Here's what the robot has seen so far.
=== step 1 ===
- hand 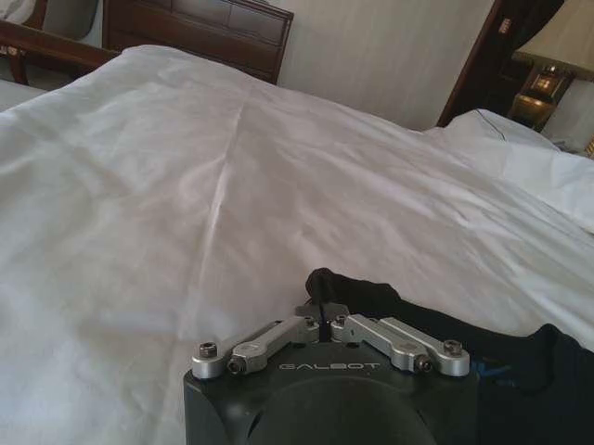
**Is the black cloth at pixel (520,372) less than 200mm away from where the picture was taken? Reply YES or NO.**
NO

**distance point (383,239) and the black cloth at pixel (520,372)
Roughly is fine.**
~187mm

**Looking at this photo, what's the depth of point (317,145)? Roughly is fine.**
~685mm

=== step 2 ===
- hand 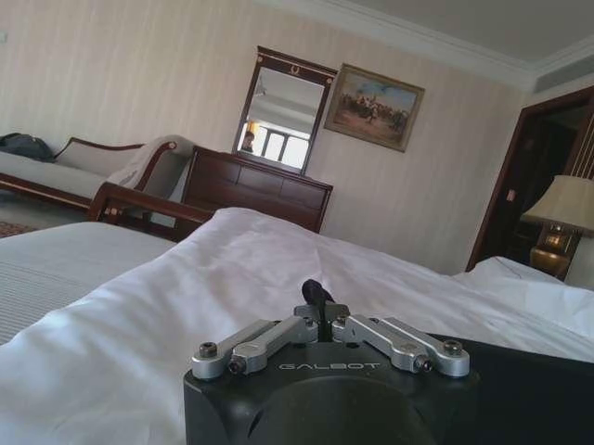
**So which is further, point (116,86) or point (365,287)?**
Point (116,86)

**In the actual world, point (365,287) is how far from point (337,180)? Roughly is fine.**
~2769mm

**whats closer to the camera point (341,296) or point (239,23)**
Point (341,296)

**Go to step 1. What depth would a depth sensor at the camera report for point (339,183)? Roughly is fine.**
~556mm

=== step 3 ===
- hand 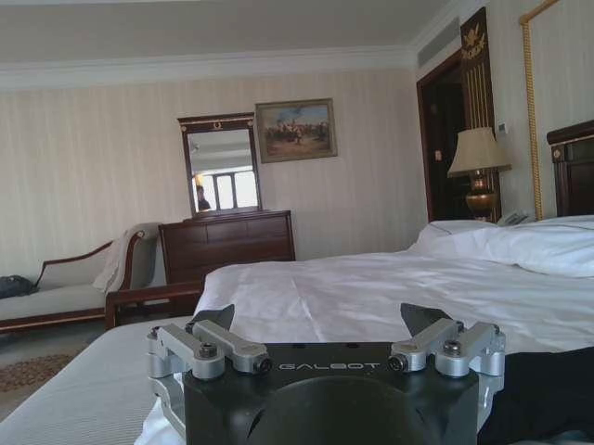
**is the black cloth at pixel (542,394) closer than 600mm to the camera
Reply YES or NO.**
YES

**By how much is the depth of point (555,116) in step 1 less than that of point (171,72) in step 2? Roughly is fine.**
1121mm

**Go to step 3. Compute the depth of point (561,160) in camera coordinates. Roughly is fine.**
~2183mm

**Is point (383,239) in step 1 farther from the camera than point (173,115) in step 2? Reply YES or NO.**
NO

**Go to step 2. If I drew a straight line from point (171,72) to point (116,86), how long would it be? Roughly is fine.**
~522mm

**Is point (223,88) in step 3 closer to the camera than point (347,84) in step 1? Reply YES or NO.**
NO

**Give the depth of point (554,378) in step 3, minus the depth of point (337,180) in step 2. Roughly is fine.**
-2969mm

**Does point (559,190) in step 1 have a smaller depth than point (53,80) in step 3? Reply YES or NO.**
YES

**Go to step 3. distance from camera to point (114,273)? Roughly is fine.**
~2954mm

